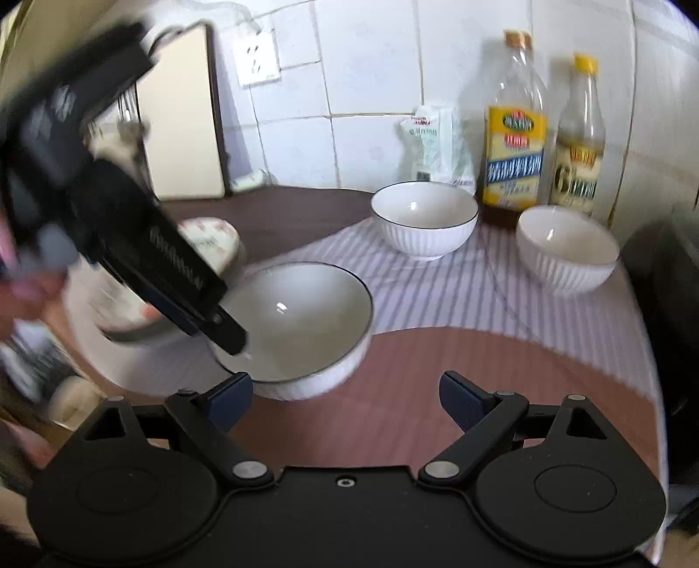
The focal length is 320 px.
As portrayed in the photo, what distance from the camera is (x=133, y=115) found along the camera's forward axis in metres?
0.528

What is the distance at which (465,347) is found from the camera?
0.830 feet

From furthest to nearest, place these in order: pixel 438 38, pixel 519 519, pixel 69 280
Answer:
pixel 69 280 → pixel 438 38 → pixel 519 519

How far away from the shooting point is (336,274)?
23.8 cm

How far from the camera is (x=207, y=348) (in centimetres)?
28.6

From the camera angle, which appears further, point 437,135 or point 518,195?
point 437,135

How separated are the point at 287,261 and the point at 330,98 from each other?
0.273 meters

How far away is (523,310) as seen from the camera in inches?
10.80

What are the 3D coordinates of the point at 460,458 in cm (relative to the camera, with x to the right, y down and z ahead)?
(2.5, 3.3, 5.9)

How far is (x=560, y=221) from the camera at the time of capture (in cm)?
29.9

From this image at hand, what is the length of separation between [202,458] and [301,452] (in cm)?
15.7

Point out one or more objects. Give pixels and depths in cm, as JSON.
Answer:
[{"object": "plastic bag", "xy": [437, 144], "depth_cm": 38.3}]

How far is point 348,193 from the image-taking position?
50.0 centimetres

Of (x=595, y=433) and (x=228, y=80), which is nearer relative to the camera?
(x=595, y=433)

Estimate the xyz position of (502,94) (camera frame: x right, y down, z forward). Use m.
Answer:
(0.192, -0.251, 0.298)

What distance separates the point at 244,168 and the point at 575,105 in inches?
22.48

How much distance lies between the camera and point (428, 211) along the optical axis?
0.368 metres

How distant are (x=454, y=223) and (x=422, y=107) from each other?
7.11 inches
